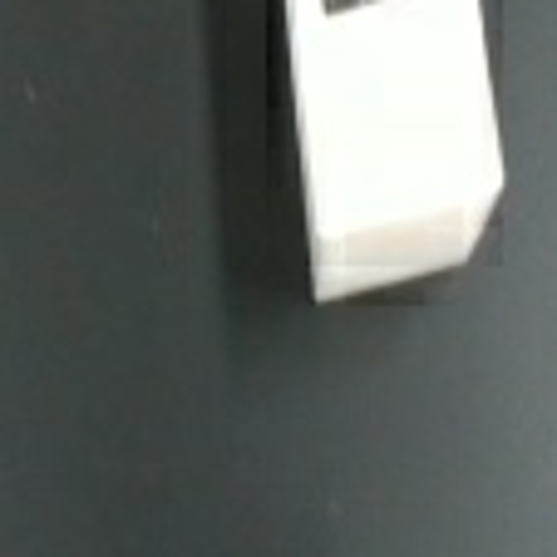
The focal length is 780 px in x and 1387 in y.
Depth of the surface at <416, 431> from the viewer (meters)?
~0.15 meters
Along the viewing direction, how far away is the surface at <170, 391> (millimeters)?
~155 millimeters
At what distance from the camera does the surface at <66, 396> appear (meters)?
~0.16 meters
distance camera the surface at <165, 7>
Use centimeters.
~17 centimeters
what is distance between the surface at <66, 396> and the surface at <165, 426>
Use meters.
~0.02 meters
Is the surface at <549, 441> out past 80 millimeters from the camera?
Yes
